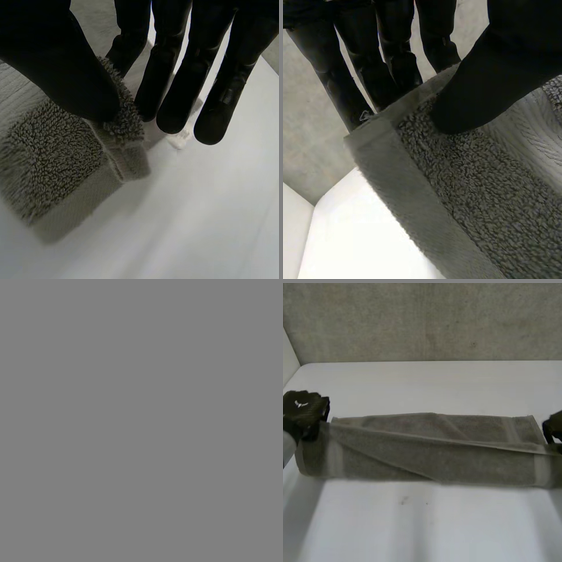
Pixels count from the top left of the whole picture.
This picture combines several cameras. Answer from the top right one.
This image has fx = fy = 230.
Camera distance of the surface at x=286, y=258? 42.9 centimetres, roughly.
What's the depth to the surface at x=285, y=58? Approximately 56.5 centimetres.
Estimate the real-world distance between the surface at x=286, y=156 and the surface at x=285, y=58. Just about 25.3 centimetres.
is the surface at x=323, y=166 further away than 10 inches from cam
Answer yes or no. Yes.
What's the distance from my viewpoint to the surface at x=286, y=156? Estimated at 61.7 centimetres.
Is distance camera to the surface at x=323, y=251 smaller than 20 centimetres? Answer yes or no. No.
